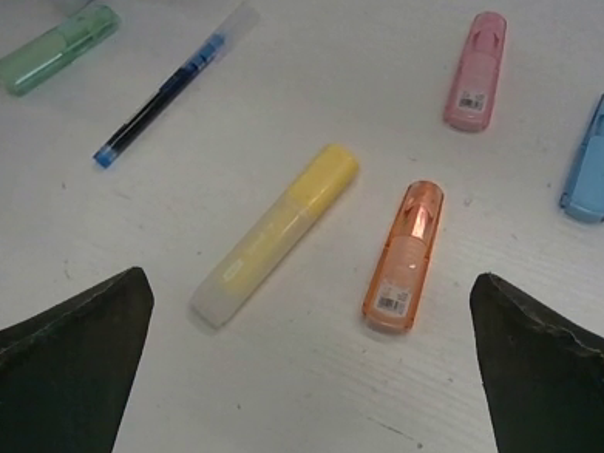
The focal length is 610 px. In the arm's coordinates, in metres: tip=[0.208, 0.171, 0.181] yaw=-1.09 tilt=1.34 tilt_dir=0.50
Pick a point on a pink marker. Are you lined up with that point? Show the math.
Pink marker: pixel (473, 71)
Where the gripper would land, going straight down: (347, 402)
Offset right in the image ~ 0.076 m
Offset up in the image ~ 0.187 m
Image right, in the arm's axes = (cos(yaw), sin(yaw)) = (cos(-1.09), sin(-1.09)) = (0.462, -0.887)
Image up, in the arm's axes = (-sin(yaw), cos(yaw)) = (0.887, 0.462)
Move = offset right * image right + offset up * image up = 0.076 * (0.462, -0.887) + 0.187 * (0.887, 0.462) = (0.201, 0.019) m
Goal = tip + move = (0.208, 0.171) + (0.201, 0.019) = (0.409, 0.190) m
Length of the move = sqrt(0.201**2 + 0.019**2) = 0.202 m
Lined up (within 0.02 m)? 0.202 >= 0.02, so no
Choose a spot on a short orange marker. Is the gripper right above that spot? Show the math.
Short orange marker: pixel (403, 255)
Where the gripper would land, going straight down: (347, 402)
Offset right in the image ~ 0.030 m
Offset up in the image ~ 0.071 m
Image right, in the arm's axes = (cos(yaw), sin(yaw)) = (cos(-1.09), sin(-1.09)) = (0.462, -0.887)
Image up, in the arm's axes = (-sin(yaw), cos(yaw)) = (0.887, 0.462)
Move = offset right * image right + offset up * image up = 0.030 * (0.462, -0.887) + 0.071 * (0.887, 0.462) = (0.077, 0.006) m
Goal = tip + move = (0.208, 0.171) + (0.077, 0.006) = (0.285, 0.177) m
Length of the move = sqrt(0.077**2 + 0.006**2) = 0.077 m
Lined up (within 0.02 m)? 0.077 >= 0.02, so no
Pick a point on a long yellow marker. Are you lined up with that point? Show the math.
Long yellow marker: pixel (274, 235)
Where the gripper would land, going straight down: (347, 402)
Offset right in the image ~ -0.037 m
Offset up in the image ~ 0.084 m
Image right, in the arm's axes = (cos(yaw), sin(yaw)) = (cos(-1.09), sin(-1.09)) = (0.462, -0.887)
Image up, in the arm's axes = (-sin(yaw), cos(yaw)) = (0.887, 0.462)
Move = offset right * image right + offset up * image up = -0.037 * (0.462, -0.887) + 0.084 * (0.887, 0.462) = (0.057, 0.072) m
Goal = tip + move = (0.208, 0.171) + (0.057, 0.072) = (0.265, 0.243) m
Length of the move = sqrt(0.057**2 + 0.072**2) = 0.092 m
Lined up (within 0.02 m)? 0.092 >= 0.02, so no
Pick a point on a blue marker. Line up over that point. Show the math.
Blue marker: pixel (600, 155)
Where the gripper would land, going straight down: (347, 402)
Offset right in the image ~ 0.140 m
Offset up in the image ~ 0.128 m
Image right, in the arm's axes = (cos(yaw), sin(yaw)) = (cos(-1.09), sin(-1.09)) = (0.462, -0.887)
Image up, in the arm's axes = (-sin(yaw), cos(yaw)) = (0.887, 0.462)
Move = offset right * image right + offset up * image up = 0.140 * (0.462, -0.887) + 0.128 * (0.887, 0.462) = (0.178, -0.065) m
Goal = tip + move = (0.208, 0.171) + (0.178, -0.065) = (0.386, 0.106) m
Length of the move = sqrt(0.178**2 + (-0.065)**2) = 0.189 m
Lined up before moving (within 0.02 m)? 0.189 >= 0.02, so no
